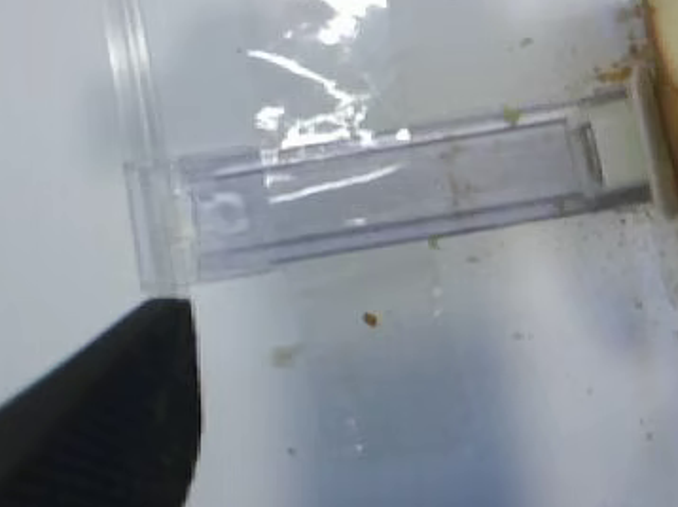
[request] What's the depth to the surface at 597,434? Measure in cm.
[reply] Roughly 27.9 cm.
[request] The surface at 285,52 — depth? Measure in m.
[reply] Roughly 0.281 m.
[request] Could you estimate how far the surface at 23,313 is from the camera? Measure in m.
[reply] Roughly 0.300 m.
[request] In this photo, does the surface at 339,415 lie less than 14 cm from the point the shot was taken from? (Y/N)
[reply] N.
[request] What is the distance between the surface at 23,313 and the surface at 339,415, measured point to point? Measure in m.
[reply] Roughly 0.101 m.
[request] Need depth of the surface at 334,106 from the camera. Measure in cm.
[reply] Roughly 28.1 cm.
